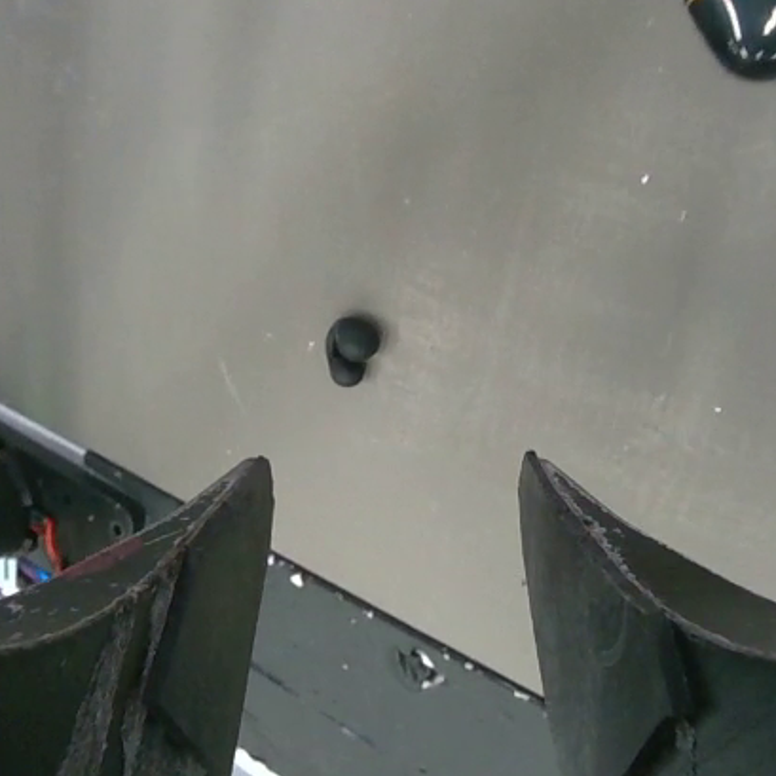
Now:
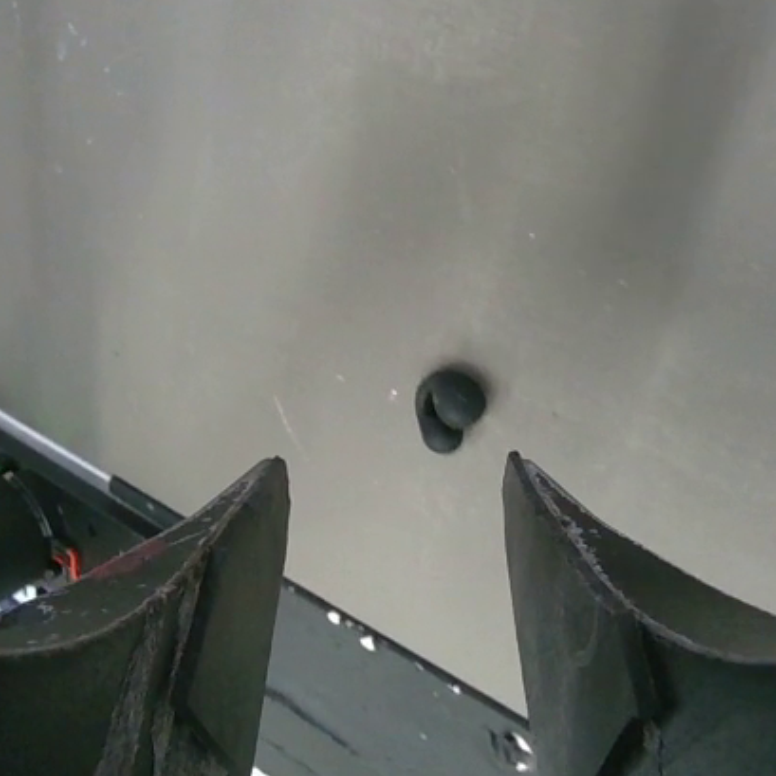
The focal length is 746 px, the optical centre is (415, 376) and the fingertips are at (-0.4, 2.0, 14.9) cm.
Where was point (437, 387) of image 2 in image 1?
[339, 329]
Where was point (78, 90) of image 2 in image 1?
[70, 116]
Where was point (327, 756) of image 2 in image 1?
[264, 698]
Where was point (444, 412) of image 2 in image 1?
[344, 348]
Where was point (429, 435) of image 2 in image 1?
[336, 372]
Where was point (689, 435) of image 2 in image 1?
[531, 353]
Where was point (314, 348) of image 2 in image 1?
[249, 313]
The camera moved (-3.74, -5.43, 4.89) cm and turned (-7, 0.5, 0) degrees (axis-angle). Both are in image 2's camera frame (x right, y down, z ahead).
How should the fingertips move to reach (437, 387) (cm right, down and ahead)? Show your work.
Match in image 1: (339, 329)
Lens distortion: small
Without the rotation = (339, 329) rotated by (7, -0.5, 0) degrees = (331, 236)
Shift in y = 236 - 387 = -151 px
Pixels from centre = 236 - 376 = -140 px
Depth = (focal length × move down - pixels from centre × move ahead) / shift = (746 × (-5.43) - (-140) × 4.89) / (-151) = (-4050.78 - (-684.6)) / (-151) = -3366.18 / (-151) = 22.3 cm
Right of the camera = (x - centre x) × depth / focal length = (437 - 415) × 22.3 / 746 = 0.7 cm
Down from the camera = (y - centre y) × depth / focal length = (387 - 376) × 22.3 / 746 = 0.3 cm
Offset = (right, down, depth) - fingertips = (0.7, 0.3, 22.3) - (-0.4, 2.0, 14.9) = (1.1, -1.7, 7.4) cm
Between the fingers? no
